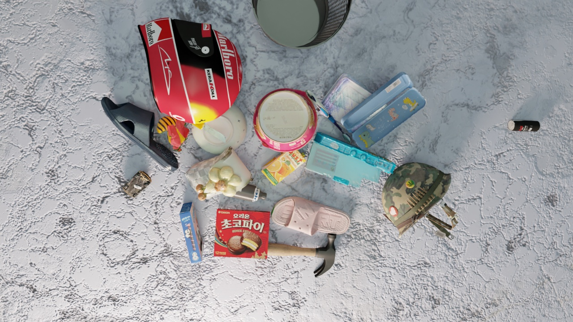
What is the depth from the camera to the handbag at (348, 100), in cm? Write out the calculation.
Edges: (328, 112), (359, 84)
Physical span across the view: about 11.7 cm
Span in the image = sqrt((359 - 328)^2 + (112 - 84)^2) = 42 px
Focal length: about 410 px
Distance from the camera = focal length * physical span / span in the image = 410 * 11.7 / 42 = 114.2 cm
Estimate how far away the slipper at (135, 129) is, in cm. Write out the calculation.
Edges: (102, 98), (178, 164)
Physical span across the view: about 26.7 cm
Span in the image = sqrt((178 - 102)^2 + (164 - 98)^2) = 101 px
Distance from the camera = focal length * physical span / span in the image = 410 * 26.7 / 101 = 108.4 cm
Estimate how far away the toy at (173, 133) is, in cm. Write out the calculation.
Edges: (157, 124), (187, 138)
Physical span across the view: about 8.8 cm
Span in the image = sqrt((187 - 157)^2 + (138 - 124)^2) = 33 px
Distance from the camera = focal length * physical span / span in the image = 410 * 8.8 / 33 = 109.3 cm
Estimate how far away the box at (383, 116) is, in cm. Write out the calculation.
Edges: (351, 137), (415, 88)
Physical span across the view: about 21.3 cm
Span in the image = sqrt((415 - 351)^2 + (137 - 88)^2) = 81 px
Distance from the camera = focal length * physical span / span in the image = 410 * 21.3 / 81 = 107.8 cm
